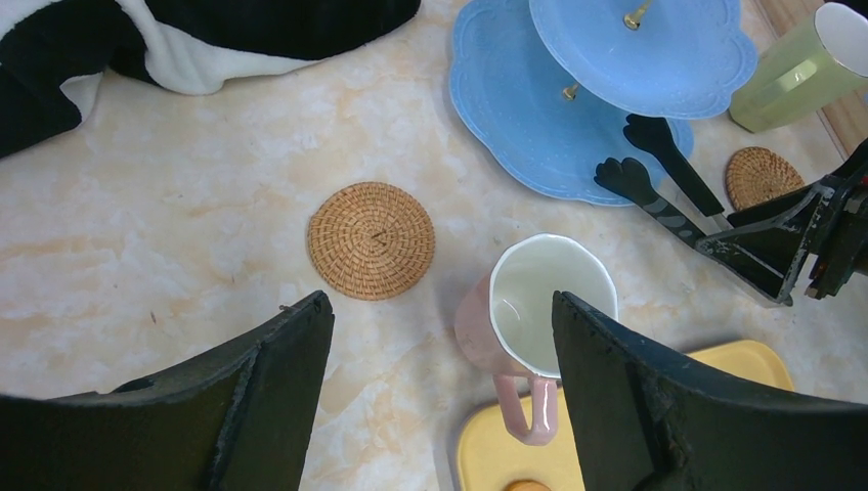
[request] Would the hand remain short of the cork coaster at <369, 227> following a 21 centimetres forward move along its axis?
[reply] no
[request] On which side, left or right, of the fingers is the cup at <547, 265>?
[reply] right
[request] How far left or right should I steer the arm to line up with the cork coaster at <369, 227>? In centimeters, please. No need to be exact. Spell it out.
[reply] left by six centimetres
